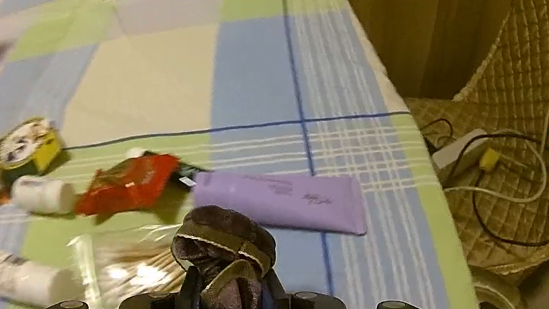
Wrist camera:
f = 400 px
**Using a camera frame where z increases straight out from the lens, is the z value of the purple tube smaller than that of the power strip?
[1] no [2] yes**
2

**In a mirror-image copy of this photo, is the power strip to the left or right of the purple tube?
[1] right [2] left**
2

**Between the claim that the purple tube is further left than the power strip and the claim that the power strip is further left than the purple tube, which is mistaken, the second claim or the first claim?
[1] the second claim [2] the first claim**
1

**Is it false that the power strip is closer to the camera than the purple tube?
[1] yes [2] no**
1

